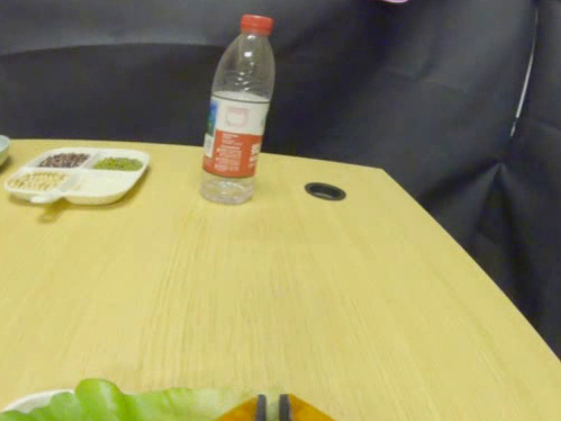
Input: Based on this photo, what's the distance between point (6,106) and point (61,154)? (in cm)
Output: 36.6 cm
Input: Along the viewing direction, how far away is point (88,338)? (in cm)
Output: 19.5 cm
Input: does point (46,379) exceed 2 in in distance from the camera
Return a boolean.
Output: True
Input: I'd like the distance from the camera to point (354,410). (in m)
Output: 0.176 m
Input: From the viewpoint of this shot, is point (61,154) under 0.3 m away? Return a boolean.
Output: False
